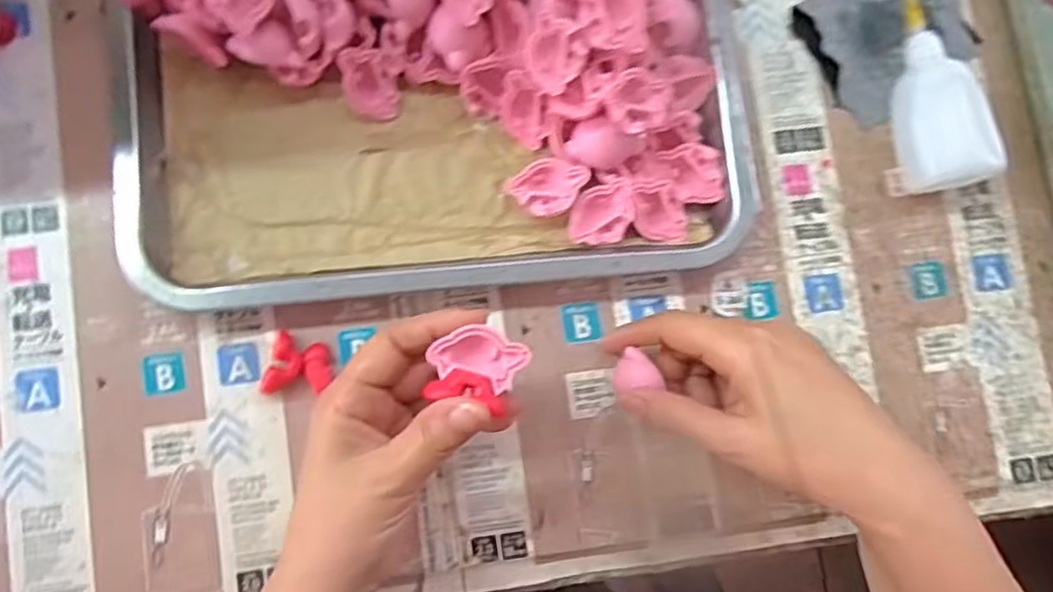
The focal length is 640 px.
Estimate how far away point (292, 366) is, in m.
0.307
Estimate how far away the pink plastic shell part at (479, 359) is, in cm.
25.2
